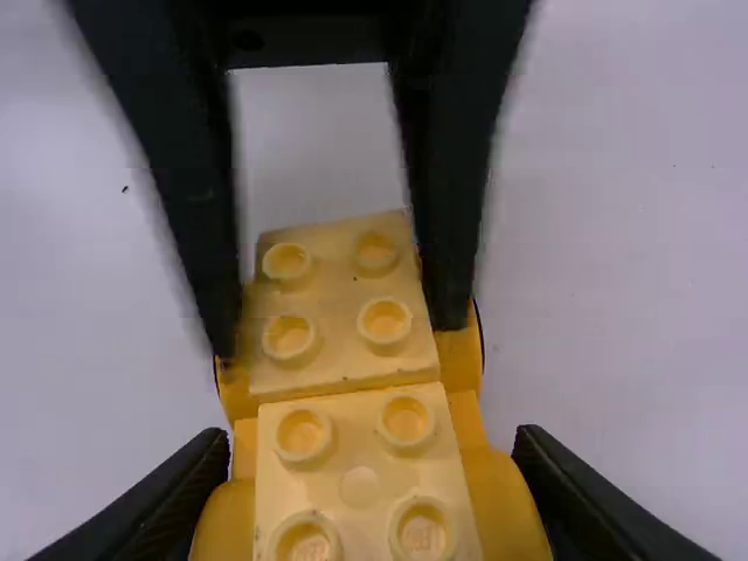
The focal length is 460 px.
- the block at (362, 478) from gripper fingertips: 0.028 m
